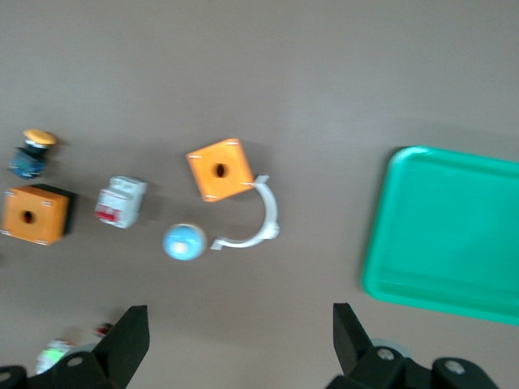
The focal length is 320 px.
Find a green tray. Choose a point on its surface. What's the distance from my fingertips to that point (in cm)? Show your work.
Where the fingertips would meet: at (240, 309), depth ≈ 16.4 cm
Green tray: at (443, 249), depth ≈ 53.5 cm
Ahead = object depth - fingertip depth = 53.5 - 16.4 = 37.1 cm
Right of the fingertips ≈ 32.4 cm
Down from the fingertips ≈ 3.2 cm
Total distance = √(ahead² + right² + down²) = √(37.1² + 32.4² + 3.2²) = 49.4 cm
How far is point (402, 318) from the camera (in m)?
0.56
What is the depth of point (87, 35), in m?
0.50
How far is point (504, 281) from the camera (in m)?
0.54
